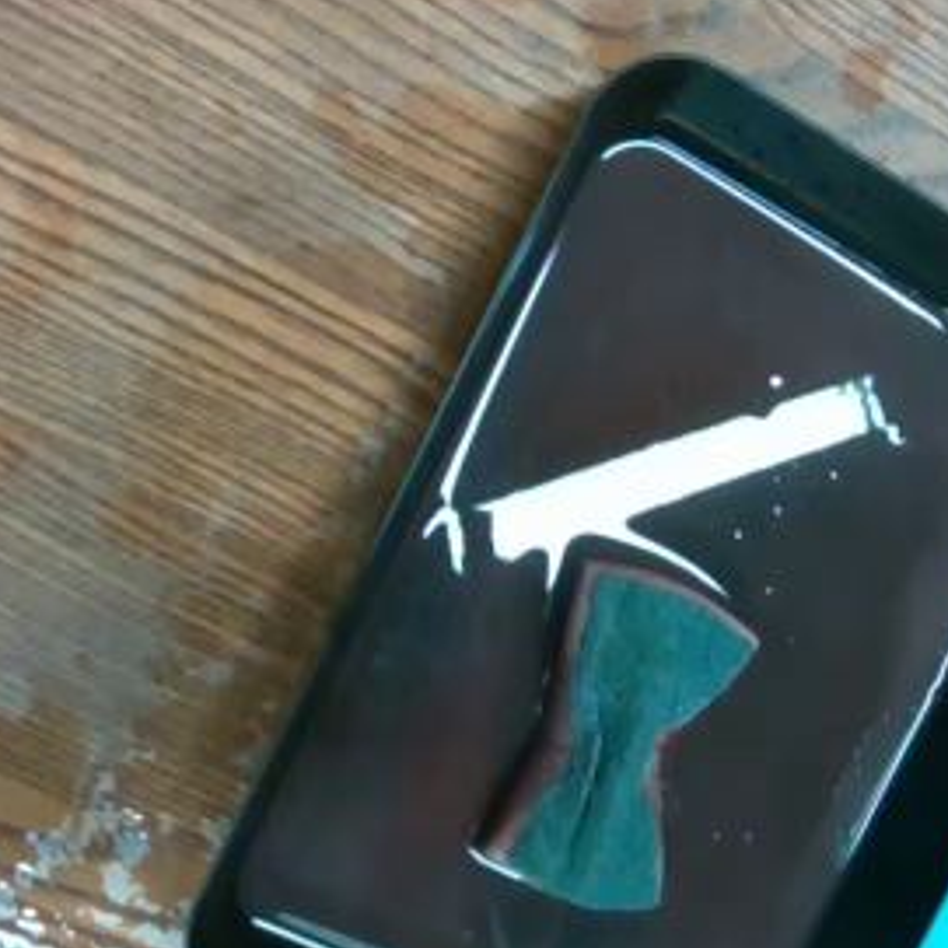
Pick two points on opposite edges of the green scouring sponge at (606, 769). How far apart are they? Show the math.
Real size: about 9.6 cm
Opposite edges: (557, 897), (680, 584)
Size in pixels = sqrt((680 - 557)^2 + (897 - 584)^2) = 336 px
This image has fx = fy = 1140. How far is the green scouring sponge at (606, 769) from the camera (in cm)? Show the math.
Distance = focal length * real size / size in pixels = 1140 * 9.6 / 336 = 32.6 cm
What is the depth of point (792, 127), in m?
0.284
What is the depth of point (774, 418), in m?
0.331
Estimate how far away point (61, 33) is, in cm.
29.2
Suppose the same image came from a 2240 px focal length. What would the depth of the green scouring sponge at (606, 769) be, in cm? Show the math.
Distance = focal length * real size / size in pixels = 2240 * 9.6 / 336 = 64.0 cm
